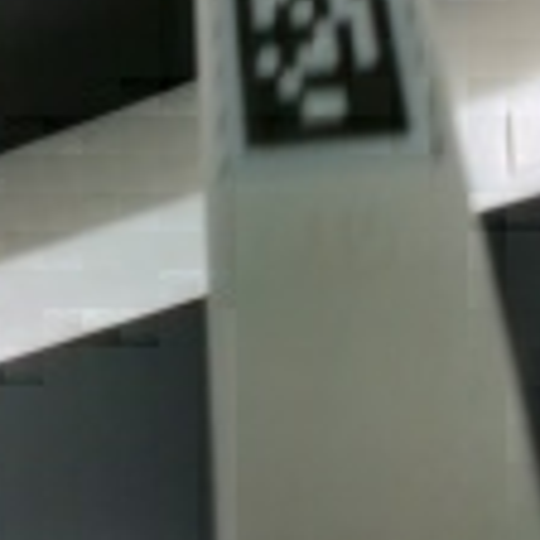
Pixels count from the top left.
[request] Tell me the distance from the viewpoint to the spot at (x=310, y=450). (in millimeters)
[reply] The spot at (x=310, y=450) appears at a camera distance of 75 mm.
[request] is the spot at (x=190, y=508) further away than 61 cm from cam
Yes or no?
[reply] No.
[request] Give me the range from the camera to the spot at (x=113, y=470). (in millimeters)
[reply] The estimated depth of the spot at (x=113, y=470) from the camera is 290 mm.
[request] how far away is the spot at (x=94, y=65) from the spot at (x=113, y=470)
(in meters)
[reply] Taking depth into account, the spot at (x=113, y=470) and the spot at (x=94, y=65) are 0.105 m apart.
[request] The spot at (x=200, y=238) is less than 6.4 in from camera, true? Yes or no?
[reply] No.
